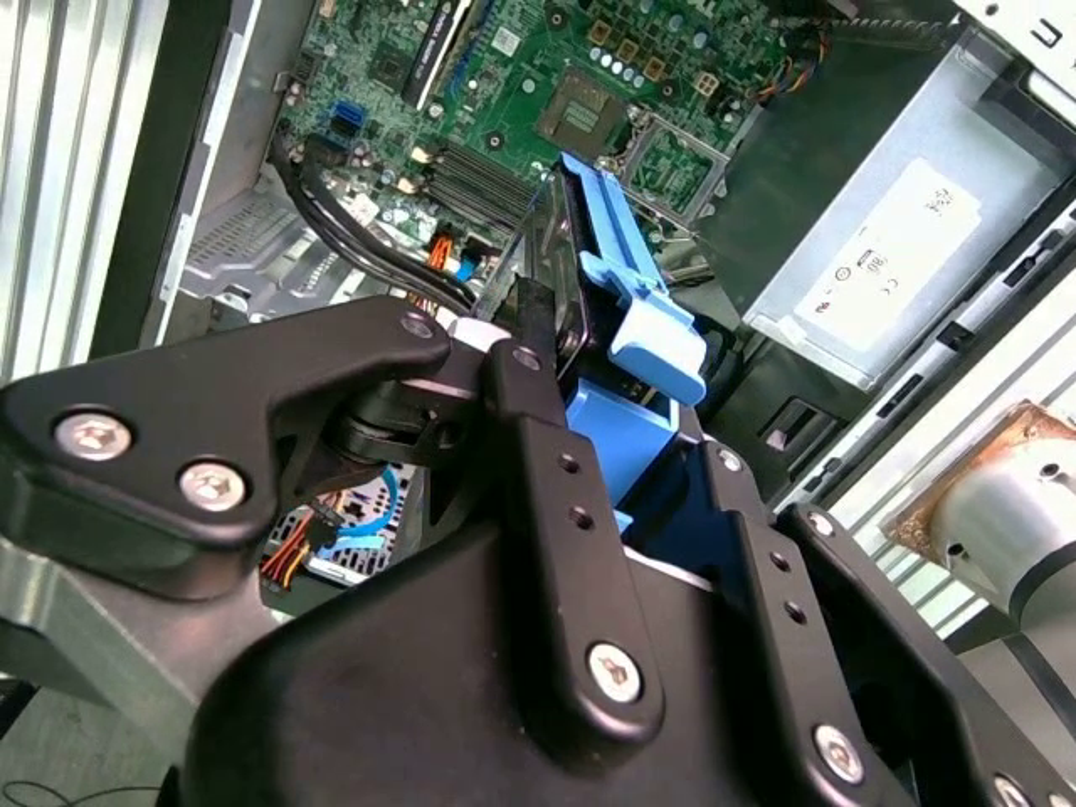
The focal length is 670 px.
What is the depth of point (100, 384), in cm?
7.0
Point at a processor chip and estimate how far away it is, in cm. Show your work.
Position in the image: (580, 118)
Endpoints: (561, 147), (601, 87)
Apparent size = sqrt((601 - 561)^2 + (147 - 87)^2) = 72 px
Actual size ≈ 4.0 cm
Distance from the camera = focal length * actual size / apparent size = 670 * 4.0 / 72 = 37.2 cm
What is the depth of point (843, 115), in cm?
30.4
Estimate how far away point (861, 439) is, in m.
0.329
